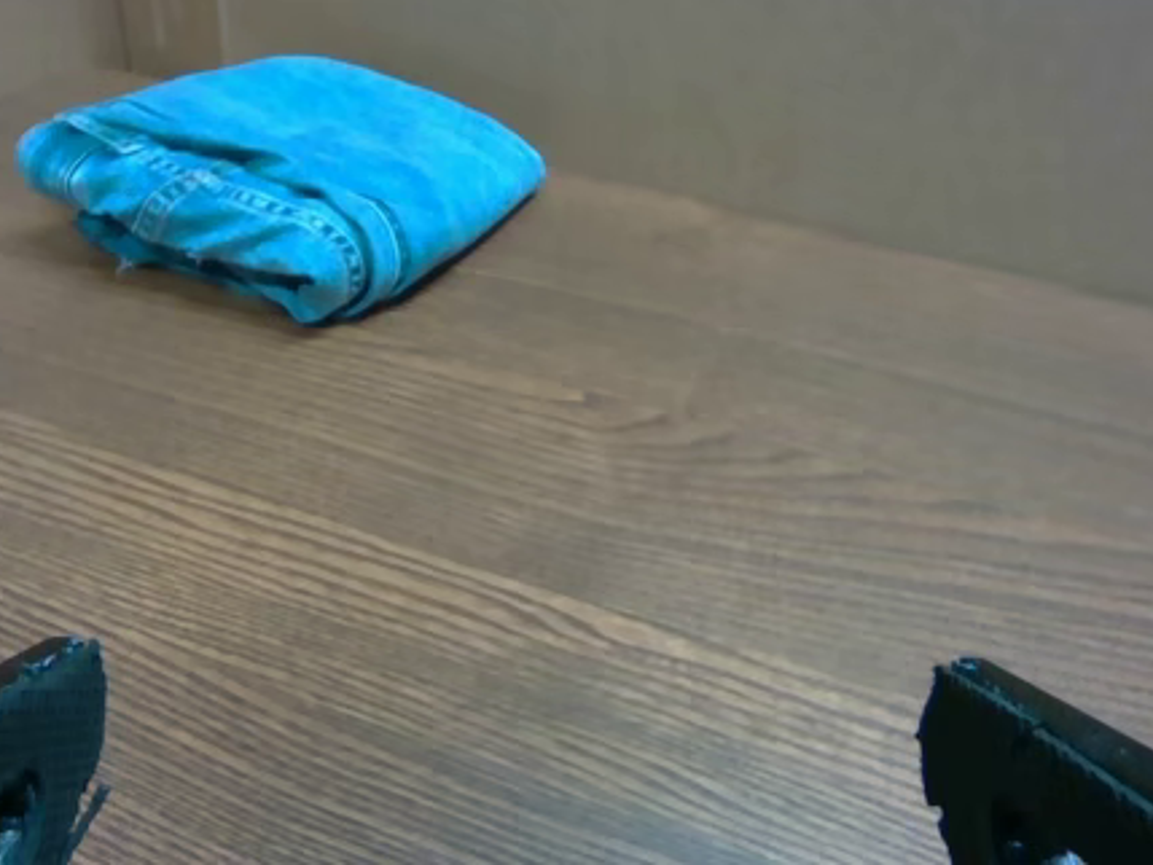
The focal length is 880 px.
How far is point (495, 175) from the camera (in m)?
0.522
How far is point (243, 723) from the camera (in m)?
0.259
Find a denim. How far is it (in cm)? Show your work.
Position in the image: (283, 175)
Opposite edges: (76, 108), (473, 242)
Span in pixels = sqrt((473 - 76)^2 + (242 - 108)^2) = 419 px
Physical span ≈ 21.3 cm
Distance from the camera = focal length * physical span / span in pixels = 880 * 21.3 / 419 = 44.7 cm
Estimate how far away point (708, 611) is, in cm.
31.3
